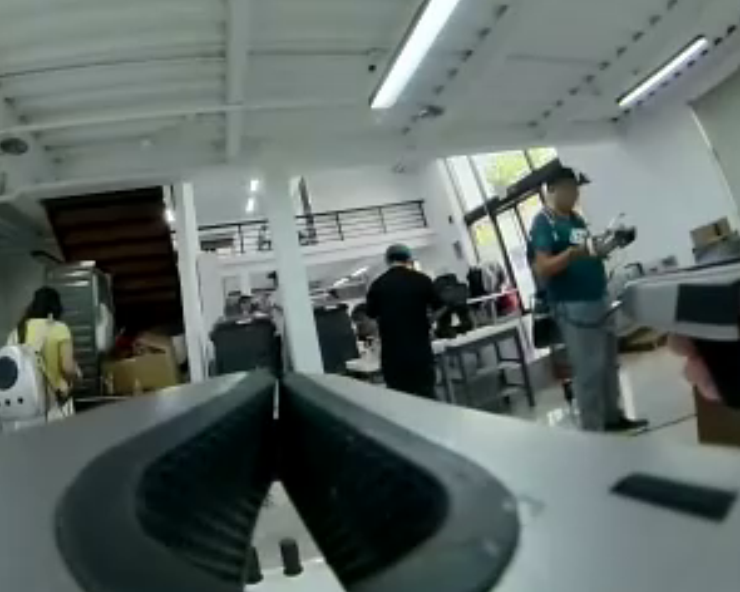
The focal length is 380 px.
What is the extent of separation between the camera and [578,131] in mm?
4784

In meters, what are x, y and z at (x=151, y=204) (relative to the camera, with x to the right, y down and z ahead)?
(-2.201, -0.855, 3.347)

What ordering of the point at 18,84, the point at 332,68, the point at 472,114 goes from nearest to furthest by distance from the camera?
the point at 18,84 < the point at 332,68 < the point at 472,114

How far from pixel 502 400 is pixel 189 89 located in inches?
161.63

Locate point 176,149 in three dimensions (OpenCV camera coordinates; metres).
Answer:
(-1.701, -1.262, 2.886)

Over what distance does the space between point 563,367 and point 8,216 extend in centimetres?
615.2

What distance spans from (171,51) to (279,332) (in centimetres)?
271.2

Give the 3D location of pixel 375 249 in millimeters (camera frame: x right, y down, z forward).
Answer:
(91, -722, 6095)

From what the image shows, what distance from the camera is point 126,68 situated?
1756 mm

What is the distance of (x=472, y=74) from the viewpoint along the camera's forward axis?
9.036 ft

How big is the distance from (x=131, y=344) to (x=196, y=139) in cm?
191.7

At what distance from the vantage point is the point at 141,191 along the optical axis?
3.298 m

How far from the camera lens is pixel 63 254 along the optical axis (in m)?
3.286

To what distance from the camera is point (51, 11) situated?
3.645 feet

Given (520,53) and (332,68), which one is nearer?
(332,68)

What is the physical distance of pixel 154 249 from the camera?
380.0 cm

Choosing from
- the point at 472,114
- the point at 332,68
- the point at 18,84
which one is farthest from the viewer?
the point at 472,114

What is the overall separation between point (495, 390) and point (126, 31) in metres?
4.360

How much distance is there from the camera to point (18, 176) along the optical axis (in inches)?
92.49

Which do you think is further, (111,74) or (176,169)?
(176,169)

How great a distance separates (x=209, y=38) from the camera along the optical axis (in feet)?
5.770

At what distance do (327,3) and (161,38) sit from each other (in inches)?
40.78

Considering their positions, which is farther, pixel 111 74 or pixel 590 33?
pixel 590 33
